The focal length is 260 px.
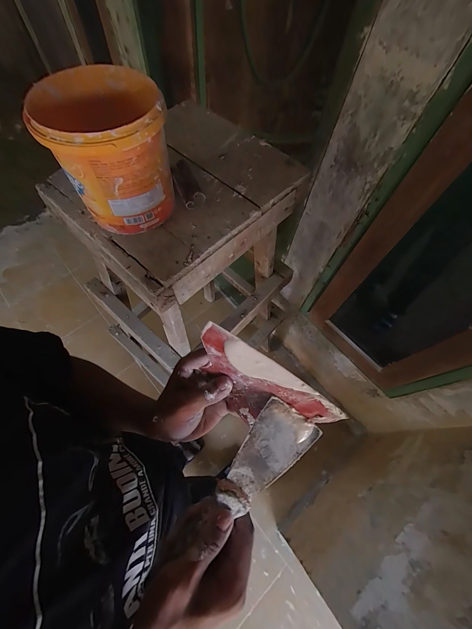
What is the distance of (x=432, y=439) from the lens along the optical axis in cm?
84.2

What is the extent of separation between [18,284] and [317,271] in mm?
1653

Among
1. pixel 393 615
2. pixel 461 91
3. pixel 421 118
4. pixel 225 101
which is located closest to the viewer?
pixel 461 91

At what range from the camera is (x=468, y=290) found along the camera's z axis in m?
1.33

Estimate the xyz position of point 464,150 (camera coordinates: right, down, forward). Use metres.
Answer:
(0.376, -0.271, 0.433)

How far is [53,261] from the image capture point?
159.3 centimetres

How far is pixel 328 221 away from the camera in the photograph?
73.0cm

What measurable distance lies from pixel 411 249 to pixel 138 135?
1.59 m

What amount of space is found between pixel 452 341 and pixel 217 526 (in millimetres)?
698

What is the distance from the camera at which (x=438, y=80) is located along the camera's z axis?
413 mm

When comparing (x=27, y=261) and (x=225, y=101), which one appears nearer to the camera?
(x=225, y=101)

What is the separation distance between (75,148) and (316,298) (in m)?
0.84

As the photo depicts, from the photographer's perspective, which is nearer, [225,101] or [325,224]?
[325,224]

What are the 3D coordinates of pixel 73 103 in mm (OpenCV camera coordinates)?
(-221, -287, 350)

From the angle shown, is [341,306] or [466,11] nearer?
[466,11]

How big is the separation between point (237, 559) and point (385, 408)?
1024 millimetres

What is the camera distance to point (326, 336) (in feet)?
3.50

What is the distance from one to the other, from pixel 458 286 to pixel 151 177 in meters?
1.61

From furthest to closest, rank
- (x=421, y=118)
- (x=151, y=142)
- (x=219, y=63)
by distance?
1. (x=219, y=63)
2. (x=421, y=118)
3. (x=151, y=142)

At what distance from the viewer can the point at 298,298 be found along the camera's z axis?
1077 mm

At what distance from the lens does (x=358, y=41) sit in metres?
0.46

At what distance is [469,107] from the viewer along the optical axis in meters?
0.40

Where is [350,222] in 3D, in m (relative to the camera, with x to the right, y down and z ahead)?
(0.297, -0.240, 0.680)
